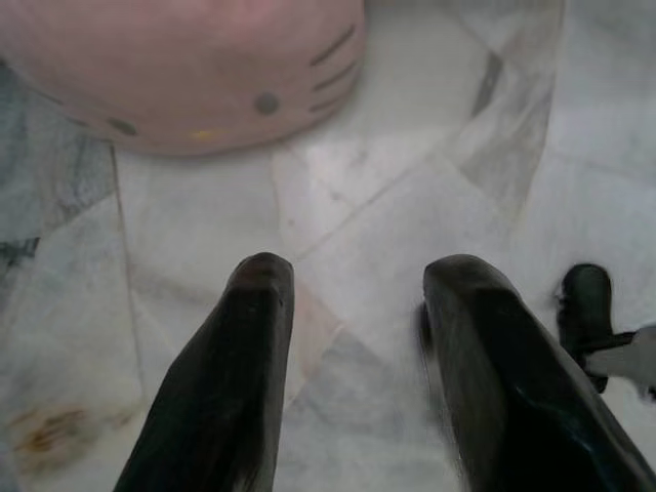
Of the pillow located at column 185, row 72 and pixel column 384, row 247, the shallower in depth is the pillow located at column 185, row 72.
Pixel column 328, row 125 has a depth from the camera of 65.1 centimetres.
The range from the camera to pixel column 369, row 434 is 64.6 centimetres.
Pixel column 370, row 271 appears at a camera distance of 64.8 centimetres.
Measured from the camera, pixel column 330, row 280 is 65.4 centimetres away.
